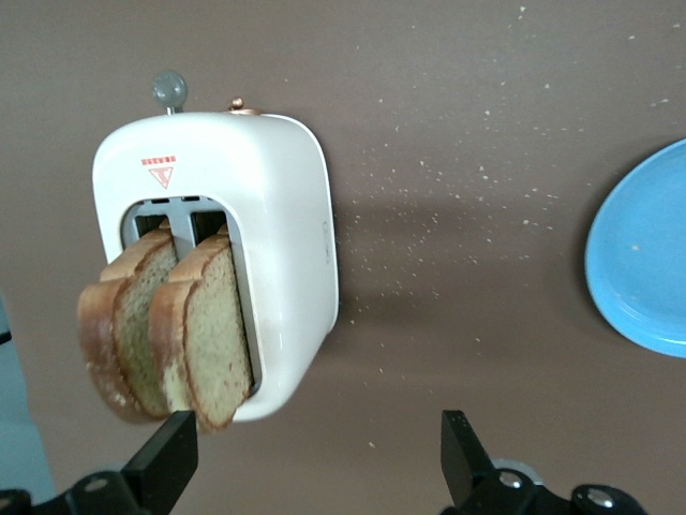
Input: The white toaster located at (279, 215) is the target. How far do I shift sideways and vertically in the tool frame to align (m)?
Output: 0.034 to the left, then 0.083 up
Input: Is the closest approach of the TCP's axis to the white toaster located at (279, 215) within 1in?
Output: no
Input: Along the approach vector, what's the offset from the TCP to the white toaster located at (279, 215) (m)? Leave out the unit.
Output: 0.115
